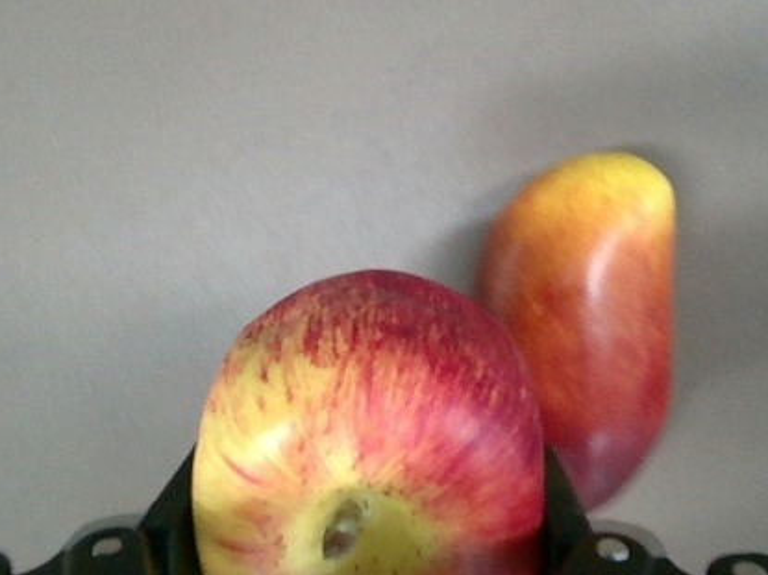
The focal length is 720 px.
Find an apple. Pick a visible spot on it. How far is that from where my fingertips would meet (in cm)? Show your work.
Where the fingertips would meet: at (375, 499), depth ≈ 16.4 cm
Apple: at (367, 464), depth ≈ 11.0 cm
Ahead = object depth - fingertip depth = 11.0 - 16.4 = -5.4 cm
Right of the fingertips ≈ 0.2 cm
Down from the fingertips ≈ -2.6 cm
Straight-line distance = √(ahead² + right² + down²) = √((-5.4)² + 0.2² + (-2.6)²) = 6.0 cm
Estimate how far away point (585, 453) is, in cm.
21.0
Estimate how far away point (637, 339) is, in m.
0.209
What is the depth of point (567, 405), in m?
0.207
